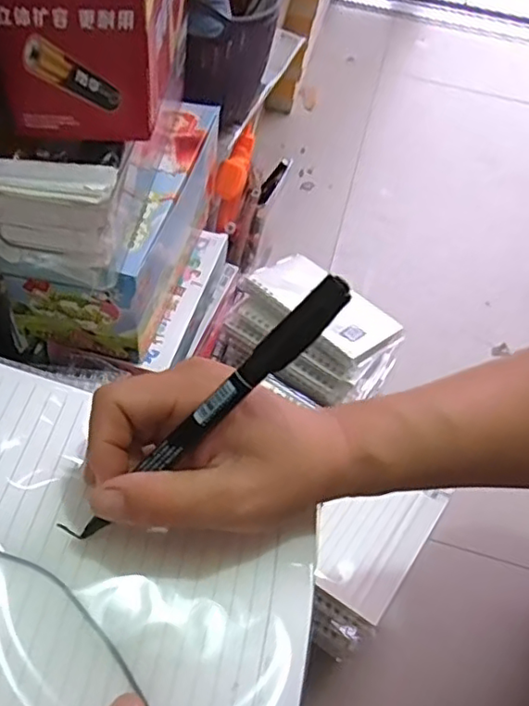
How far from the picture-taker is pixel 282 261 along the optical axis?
0.713m

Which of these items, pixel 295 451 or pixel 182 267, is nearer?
pixel 295 451

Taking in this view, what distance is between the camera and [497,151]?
103.8 cm

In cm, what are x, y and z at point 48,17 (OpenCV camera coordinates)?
(-12.0, -17.7, 35.1)

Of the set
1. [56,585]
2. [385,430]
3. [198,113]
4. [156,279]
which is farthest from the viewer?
[198,113]

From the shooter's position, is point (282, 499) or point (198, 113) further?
point (198, 113)

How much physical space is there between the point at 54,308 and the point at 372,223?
54.1 centimetres

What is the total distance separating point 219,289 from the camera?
2.200 ft

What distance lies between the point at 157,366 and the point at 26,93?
213 mm

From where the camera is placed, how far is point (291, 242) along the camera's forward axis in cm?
84.8

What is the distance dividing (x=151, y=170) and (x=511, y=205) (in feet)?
2.134

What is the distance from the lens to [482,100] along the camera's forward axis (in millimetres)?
1100

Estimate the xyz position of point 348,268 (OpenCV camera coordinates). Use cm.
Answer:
(10.1, -10.0, 84.3)

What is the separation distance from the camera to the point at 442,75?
111.7 centimetres

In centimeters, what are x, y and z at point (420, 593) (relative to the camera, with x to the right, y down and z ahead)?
(15.6, 24.8, 61.1)

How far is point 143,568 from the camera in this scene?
0.255 meters

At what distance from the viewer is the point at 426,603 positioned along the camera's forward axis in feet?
1.998

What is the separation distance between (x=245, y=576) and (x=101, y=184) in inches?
9.65

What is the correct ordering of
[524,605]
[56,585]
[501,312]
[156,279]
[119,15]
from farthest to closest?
[501,312] > [524,605] > [156,279] > [119,15] > [56,585]

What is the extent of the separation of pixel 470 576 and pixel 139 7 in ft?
1.869

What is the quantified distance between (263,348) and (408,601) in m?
0.474

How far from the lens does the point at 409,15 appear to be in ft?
3.996

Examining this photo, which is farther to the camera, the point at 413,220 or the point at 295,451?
the point at 413,220
